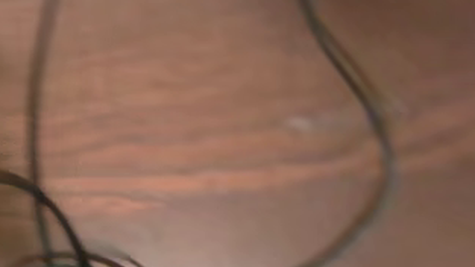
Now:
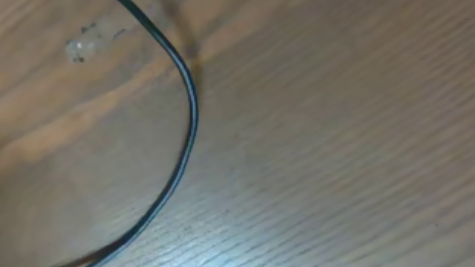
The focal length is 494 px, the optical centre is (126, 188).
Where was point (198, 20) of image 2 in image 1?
[400, 141]
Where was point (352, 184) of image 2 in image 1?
out of view
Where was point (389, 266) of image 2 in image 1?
out of view
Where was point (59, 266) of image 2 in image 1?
out of view
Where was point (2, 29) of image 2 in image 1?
[240, 85]
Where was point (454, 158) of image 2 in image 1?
out of view
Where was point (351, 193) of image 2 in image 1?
out of view
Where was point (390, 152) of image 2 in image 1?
out of view
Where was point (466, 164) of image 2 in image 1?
out of view
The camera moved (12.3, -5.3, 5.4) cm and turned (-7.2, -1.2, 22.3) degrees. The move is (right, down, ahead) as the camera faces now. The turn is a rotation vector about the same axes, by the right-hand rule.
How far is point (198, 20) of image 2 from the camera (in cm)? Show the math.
In image 1: (400, 141)
Lens distortion: small
With the camera's turn undone = (400, 141) rotated by (7.2, 1.2, -22.3) degrees = (371, -30)
Shift in x = 371 - 198 = 173 px
Pixels from centre = 371 - 126 = 245 px
Depth = (focal length · move right - pixels from centre · move ahead) / shift = (494 · 12.3 - 245 · 5.4) / 173 = (6076.2 - 1323) / 173 = 4753.2 / 173 = 27.5 cm
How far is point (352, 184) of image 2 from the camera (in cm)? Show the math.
In image 1: out of view, so can't triangulate
Depth by eye ≈ 26.7 cm
